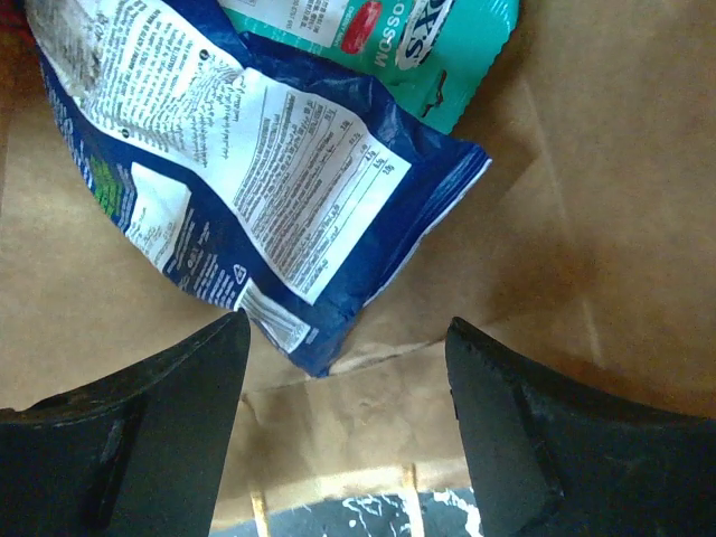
how far away is the spot at (107,511) from the spot at (567,412)
Report lengths in mm. A rough figure will do. Format: JSON
Answer:
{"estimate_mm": 74}
Is the spot at (106,512) further back in the scene than the spot at (462,386)? Format: JSON
Answer:
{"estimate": false}
Let me know the depth of the spot at (567,412). Report lengths in mm. A rough figure will do. Format: JSON
Answer:
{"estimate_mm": 69}
Identify whichever of the spot at (507,405) and the spot at (107,511) lies farther from the camera. Format: JSON
Answer:
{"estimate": "spot at (507,405)"}
